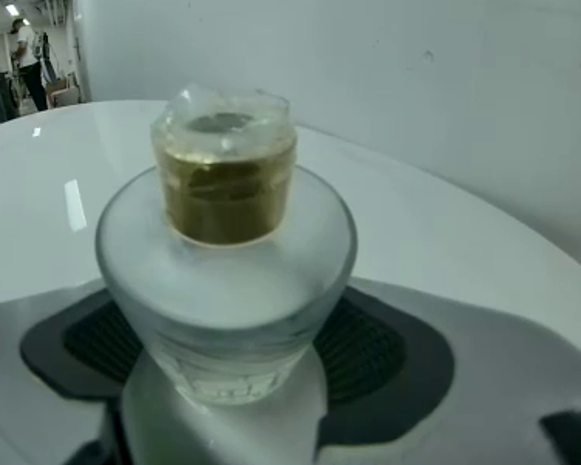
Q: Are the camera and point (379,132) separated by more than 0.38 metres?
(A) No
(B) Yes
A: (A)
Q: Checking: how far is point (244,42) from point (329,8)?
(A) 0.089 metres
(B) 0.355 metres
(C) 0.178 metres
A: (C)
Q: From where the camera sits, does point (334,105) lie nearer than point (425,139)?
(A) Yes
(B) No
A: (B)
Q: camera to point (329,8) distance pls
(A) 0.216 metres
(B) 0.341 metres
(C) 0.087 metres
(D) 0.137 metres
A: (A)
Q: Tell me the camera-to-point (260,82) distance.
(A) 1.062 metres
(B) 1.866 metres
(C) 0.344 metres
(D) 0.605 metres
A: (C)
